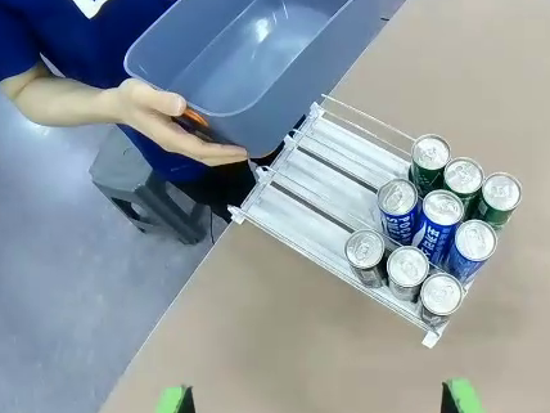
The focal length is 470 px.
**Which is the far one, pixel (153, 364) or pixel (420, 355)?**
pixel (153, 364)

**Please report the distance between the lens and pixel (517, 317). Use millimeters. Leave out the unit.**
596

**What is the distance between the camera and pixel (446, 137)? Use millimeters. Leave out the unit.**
725

